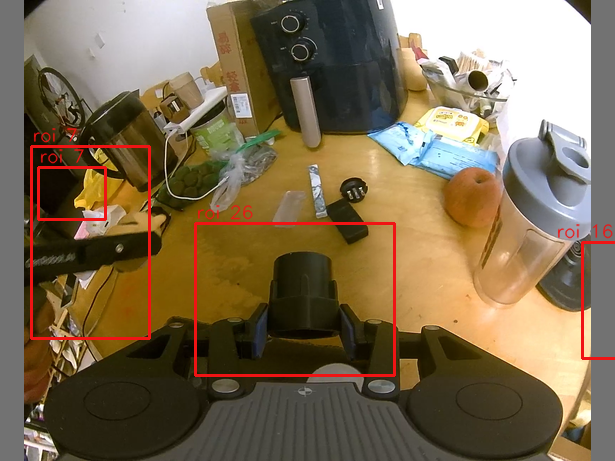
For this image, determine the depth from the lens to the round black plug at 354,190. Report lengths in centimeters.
36.6

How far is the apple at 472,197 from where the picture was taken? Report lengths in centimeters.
26.5

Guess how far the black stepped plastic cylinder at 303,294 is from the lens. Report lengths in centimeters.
12.0

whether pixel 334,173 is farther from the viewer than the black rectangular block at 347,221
yes

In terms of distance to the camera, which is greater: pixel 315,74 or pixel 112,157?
pixel 112,157

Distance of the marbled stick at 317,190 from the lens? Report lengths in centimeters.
40.1

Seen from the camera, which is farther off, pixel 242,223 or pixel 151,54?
pixel 151,54

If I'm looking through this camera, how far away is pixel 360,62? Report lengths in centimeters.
35.1

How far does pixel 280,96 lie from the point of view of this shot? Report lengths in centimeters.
47.2

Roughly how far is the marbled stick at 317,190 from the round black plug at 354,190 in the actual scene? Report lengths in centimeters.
6.2

